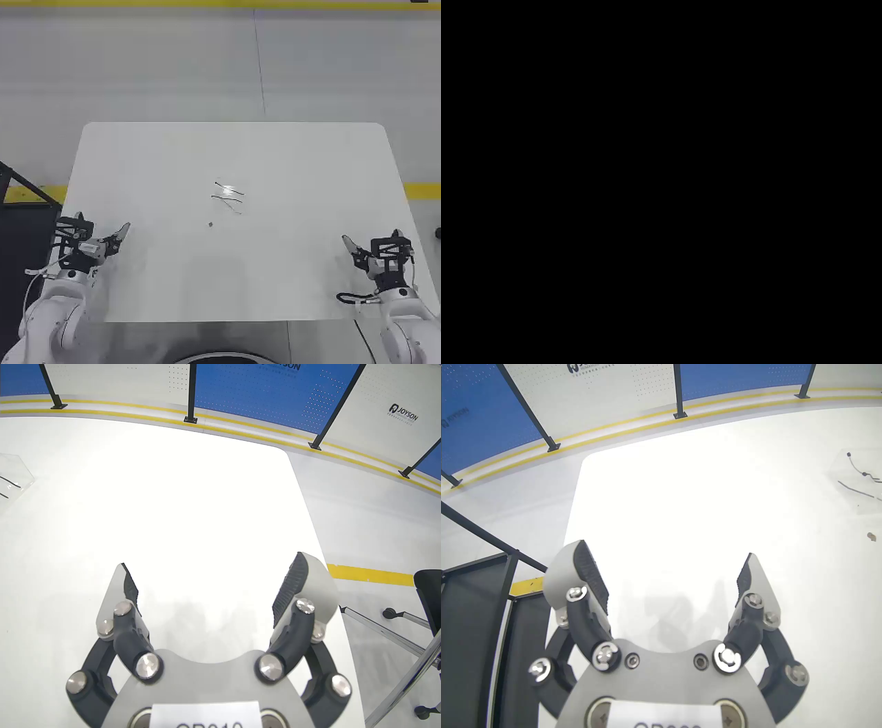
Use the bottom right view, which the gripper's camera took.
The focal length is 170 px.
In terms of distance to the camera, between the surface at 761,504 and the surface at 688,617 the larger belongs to the surface at 761,504.
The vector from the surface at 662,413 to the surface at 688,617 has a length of 1.821 metres.
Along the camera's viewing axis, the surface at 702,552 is 0.204 metres out.
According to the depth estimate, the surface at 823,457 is 0.271 metres from the camera.
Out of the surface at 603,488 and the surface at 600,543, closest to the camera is the surface at 600,543.
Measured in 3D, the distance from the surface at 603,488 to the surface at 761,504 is 0.267 metres.
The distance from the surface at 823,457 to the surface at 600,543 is 0.407 metres.
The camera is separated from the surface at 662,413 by 1.455 metres.
